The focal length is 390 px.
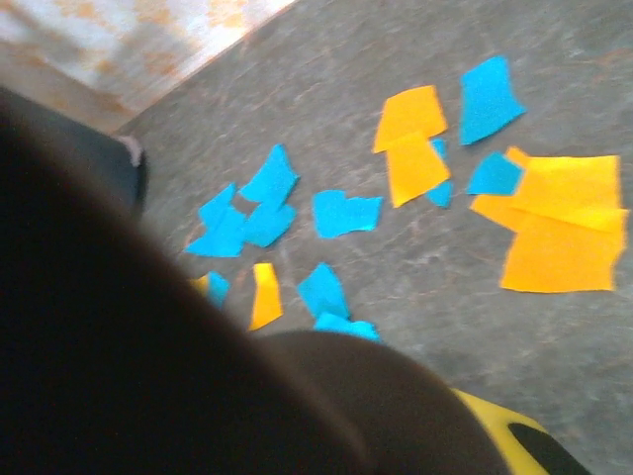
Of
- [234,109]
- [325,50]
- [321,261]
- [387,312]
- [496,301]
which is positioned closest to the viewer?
[496,301]

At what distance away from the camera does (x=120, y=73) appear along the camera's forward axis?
0.597 m

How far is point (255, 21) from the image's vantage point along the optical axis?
0.522 m

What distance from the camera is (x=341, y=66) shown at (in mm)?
411

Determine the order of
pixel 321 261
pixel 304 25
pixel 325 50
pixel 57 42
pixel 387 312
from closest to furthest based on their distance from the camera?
pixel 387 312
pixel 321 261
pixel 325 50
pixel 304 25
pixel 57 42

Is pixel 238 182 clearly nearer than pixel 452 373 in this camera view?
No

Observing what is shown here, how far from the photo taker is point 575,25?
28.5cm

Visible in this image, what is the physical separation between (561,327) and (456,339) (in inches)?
2.59

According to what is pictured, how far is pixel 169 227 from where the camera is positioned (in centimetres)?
51.2

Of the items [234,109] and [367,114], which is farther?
[234,109]

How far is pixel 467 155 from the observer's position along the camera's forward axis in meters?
0.305

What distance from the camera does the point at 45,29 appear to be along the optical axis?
1.712ft

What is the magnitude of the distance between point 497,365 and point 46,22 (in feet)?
2.168

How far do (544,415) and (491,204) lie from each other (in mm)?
142

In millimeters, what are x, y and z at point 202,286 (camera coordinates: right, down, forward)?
(-135, 60, 441)

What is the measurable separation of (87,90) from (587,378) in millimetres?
745

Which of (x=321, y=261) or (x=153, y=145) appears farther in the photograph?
(x=153, y=145)

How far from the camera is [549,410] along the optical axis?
0.232 metres

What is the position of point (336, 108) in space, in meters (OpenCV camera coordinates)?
(0.017, -0.130, 0.399)

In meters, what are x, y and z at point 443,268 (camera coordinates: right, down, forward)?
(0.093, 0.026, 0.292)

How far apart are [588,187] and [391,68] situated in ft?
0.681

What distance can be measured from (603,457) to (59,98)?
81.3 centimetres

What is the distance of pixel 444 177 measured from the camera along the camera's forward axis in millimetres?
309
